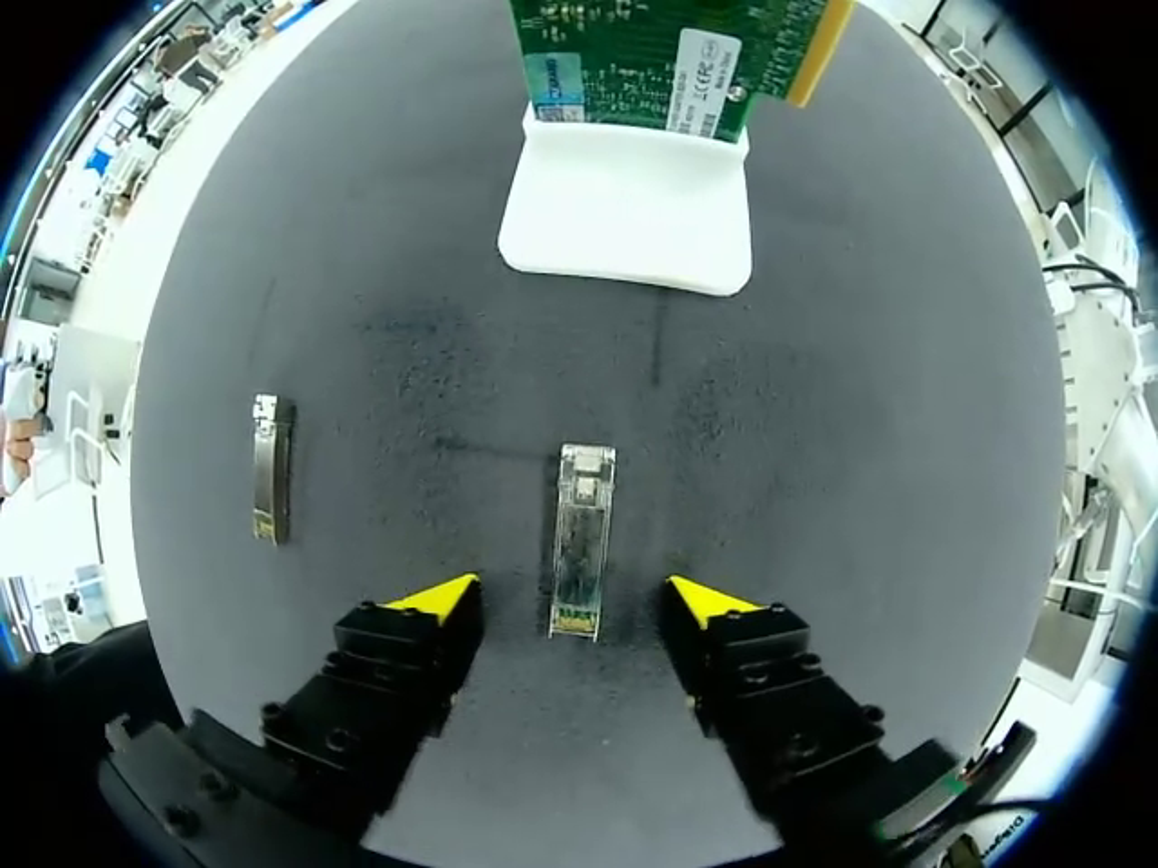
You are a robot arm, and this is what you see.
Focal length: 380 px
Q: Any idea how wide the optical module is?
A: 1.5 cm
Q: Guess how far the optical module is from the lens.
A: 10.4 cm
Q: What's the distance from my viewpoint to the white card stand?
A: 10.6 cm
